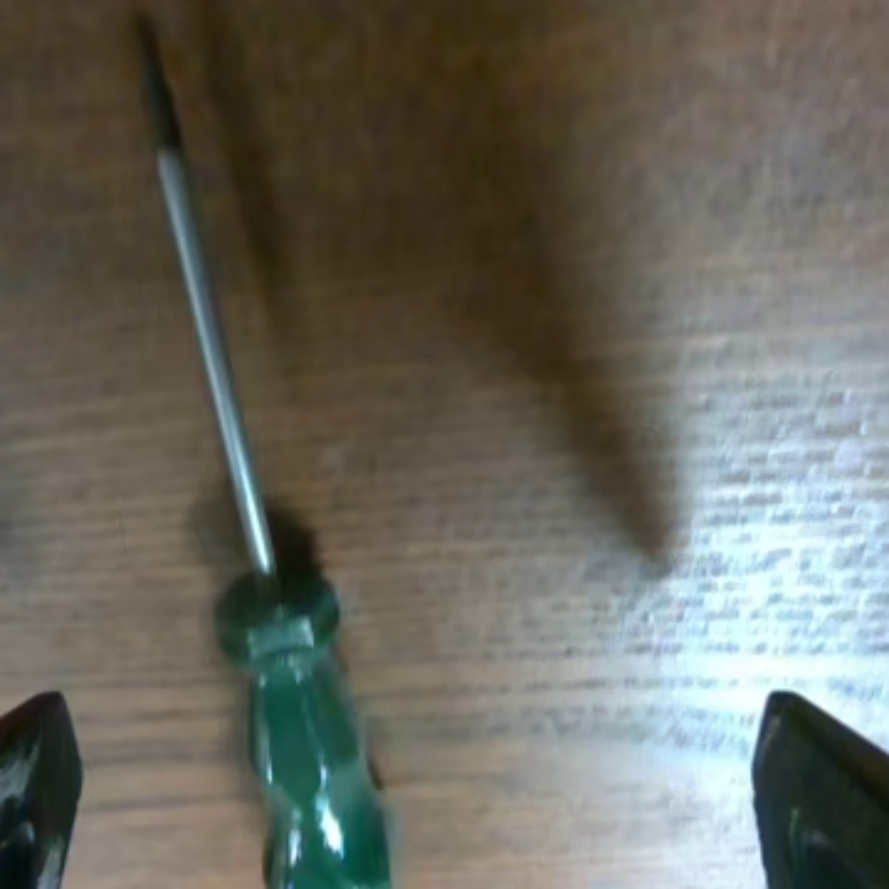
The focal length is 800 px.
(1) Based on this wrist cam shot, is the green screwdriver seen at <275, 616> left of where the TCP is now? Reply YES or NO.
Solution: YES
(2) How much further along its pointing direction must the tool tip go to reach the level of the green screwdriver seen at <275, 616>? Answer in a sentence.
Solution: Ignoring sideways offset, the green screwdriver seen at <275, 616> is ahead of the fingertips along the gripper's pointing direction by 1.3 cm.
